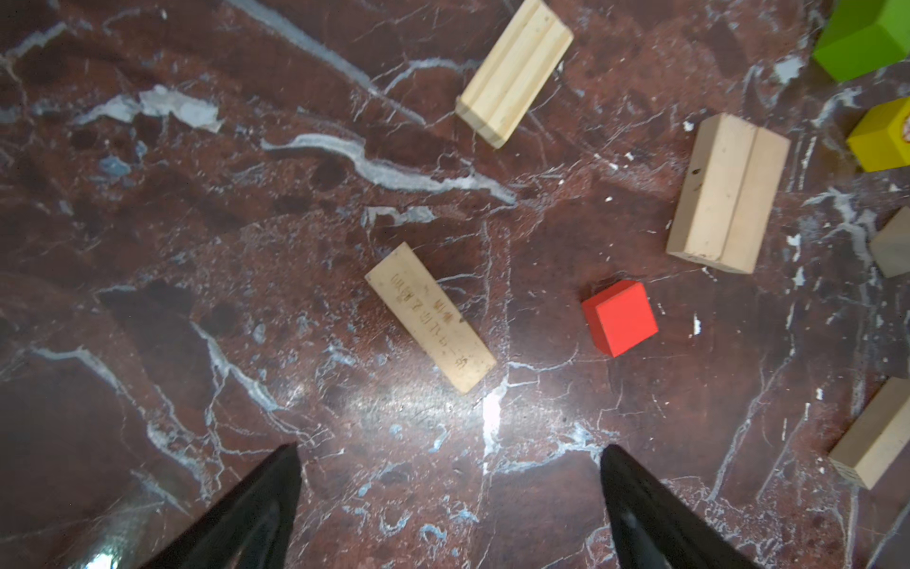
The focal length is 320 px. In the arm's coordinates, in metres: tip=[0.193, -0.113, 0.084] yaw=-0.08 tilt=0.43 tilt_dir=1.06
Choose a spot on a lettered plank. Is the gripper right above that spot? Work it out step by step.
Lettered plank: pixel (430, 318)
Spot straight below the gripper: (421, 371)
Error right in the picture ≈ 0.003 m
Error up in the picture ≈ 0.029 m
Picture right, in the arm's axes = (cos(yaw), sin(yaw)) = (cos(-0.08), sin(-0.08)) = (0.997, -0.080)
Picture up, in the arm's axes = (-sin(yaw), cos(yaw)) = (0.080, 0.997)
Move = error right * picture right + error up * picture up = 0.003 * (0.997, -0.080) + 0.029 * (0.080, 0.997) = (0.005, 0.029) m
Goal = tip + move = (0.193, -0.113) + (0.005, 0.029) = (0.198, -0.084) m
Distance to move = sqrt(0.005^2 + 0.029^2) = 0.029 m
Lined up (within 0.02 m)? 0.029 >= 0.02, so no
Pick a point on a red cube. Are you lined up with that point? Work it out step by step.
Red cube: pixel (619, 318)
Spot straight below the gripper: (421, 371)
Error right in the picture ≈ 0.106 m
Error up in the picture ≈ 0.026 m
Picture right, in the arm's axes = (cos(yaw), sin(yaw)) = (cos(-0.08), sin(-0.08)) = (0.997, -0.080)
Picture up, in the arm's axes = (-sin(yaw), cos(yaw)) = (0.080, 0.997)
Move = error right * picture right + error up * picture up = 0.106 * (0.997, -0.080) + 0.026 * (0.080, 0.997) = (0.108, 0.017) m
Goal = tip + move = (0.193, -0.113) + (0.108, 0.017) = (0.301, -0.096) m
Distance to move = sqrt(0.108^2 + 0.017^2) = 0.109 m
Lined up (within 0.02 m)? 0.109 >= 0.02, so no
